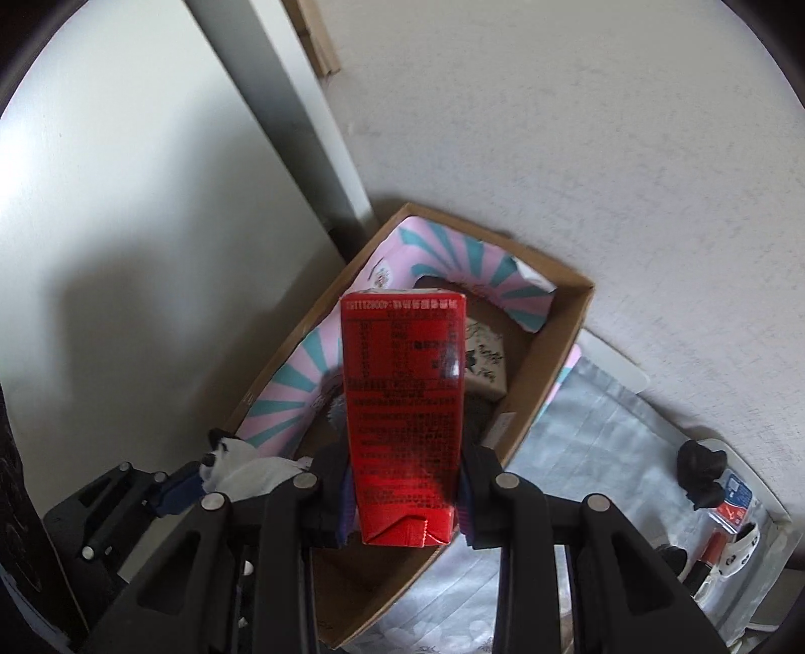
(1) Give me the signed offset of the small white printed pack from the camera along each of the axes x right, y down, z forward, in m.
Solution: (0.070, 0.021, 0.247)
